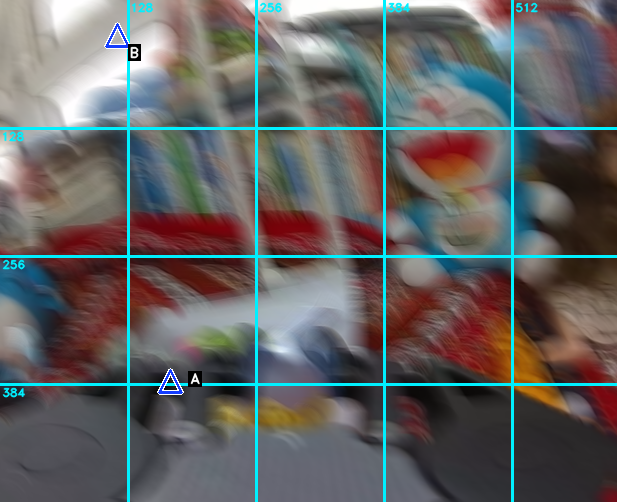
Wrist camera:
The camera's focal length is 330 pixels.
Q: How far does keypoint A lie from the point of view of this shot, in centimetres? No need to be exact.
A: 8 cm
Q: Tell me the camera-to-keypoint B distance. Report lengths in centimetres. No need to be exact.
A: 51 cm
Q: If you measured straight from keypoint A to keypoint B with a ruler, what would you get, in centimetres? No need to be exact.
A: 74 cm
